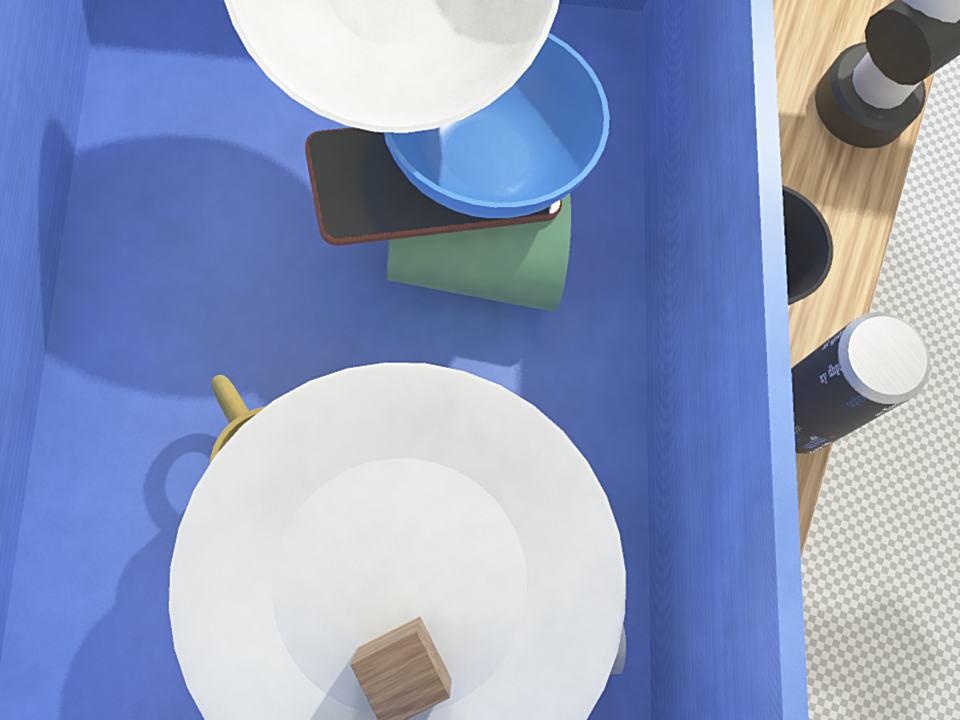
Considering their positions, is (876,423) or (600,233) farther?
(876,423)

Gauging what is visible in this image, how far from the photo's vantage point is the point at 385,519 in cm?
62.3

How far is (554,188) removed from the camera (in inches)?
26.21

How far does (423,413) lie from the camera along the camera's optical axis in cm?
62.0

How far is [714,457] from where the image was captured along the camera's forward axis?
615 mm

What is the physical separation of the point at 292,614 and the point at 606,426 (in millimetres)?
244

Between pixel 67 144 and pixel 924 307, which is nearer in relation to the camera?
pixel 67 144

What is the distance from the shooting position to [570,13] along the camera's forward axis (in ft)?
2.765

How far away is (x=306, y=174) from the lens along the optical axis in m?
0.782

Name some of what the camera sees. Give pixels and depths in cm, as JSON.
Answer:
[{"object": "block", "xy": [402, 672], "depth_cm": 58.0}]

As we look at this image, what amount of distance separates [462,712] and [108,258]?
1.182 feet

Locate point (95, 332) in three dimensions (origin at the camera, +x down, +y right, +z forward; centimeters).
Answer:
(-1.7, -23.8, 73.4)

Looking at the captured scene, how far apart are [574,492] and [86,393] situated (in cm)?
31.1

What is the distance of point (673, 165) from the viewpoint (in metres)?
0.735

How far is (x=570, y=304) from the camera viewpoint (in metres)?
0.777

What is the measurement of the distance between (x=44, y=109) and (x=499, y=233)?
275 mm

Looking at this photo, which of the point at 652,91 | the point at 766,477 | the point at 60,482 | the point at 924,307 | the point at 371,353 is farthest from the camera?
the point at 924,307

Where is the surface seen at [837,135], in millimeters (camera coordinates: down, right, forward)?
(-159, 252, 835)
